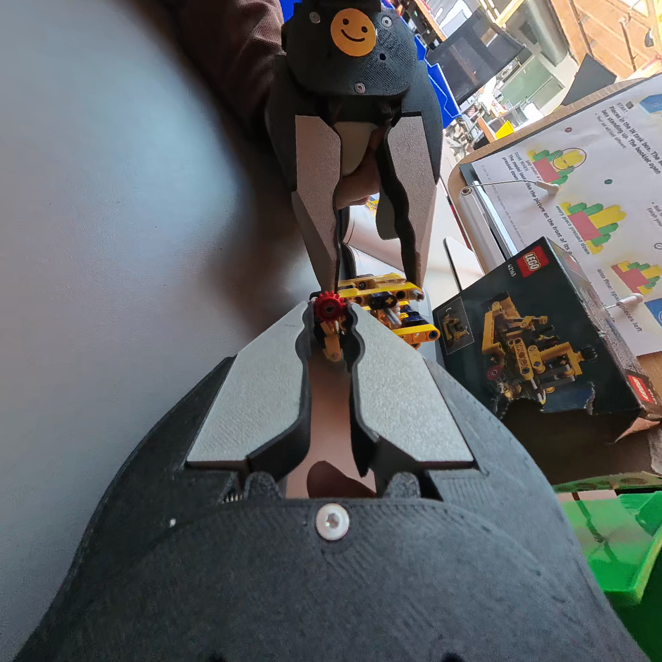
<question>Looking at this photo, what's the depth of the red gear at pixel (327,309), in inches? Tell me briefly.</question>
<answer>Maybe 5.7 inches.</answer>
<question>Depth-wise, which is further back, the surface at (8,412) or the surface at (121,62)? Tell me briefly.</question>
<answer>The surface at (121,62), by depth.</answer>
<question>Depth of the surface at (70,502) from the viewer, in inches? Answer in a sentence.</question>
<answer>It's about 3.8 inches away.</answer>
<question>Which is at less depth: the surface at (48,325) or the surface at (352,204)? Tell me briefly.</question>
<answer>The surface at (48,325), I think.</answer>
<question>Depth to the surface at (350,244), please. In inches, please. Answer in a sentence.</question>
<answer>The depth is 10.5 inches.</answer>
<question>how far the red gear at pixel (327,309) from the surface at (441,310)
In inches, please. Tell me briefly.</question>
<answer>approx 7.9 inches</answer>
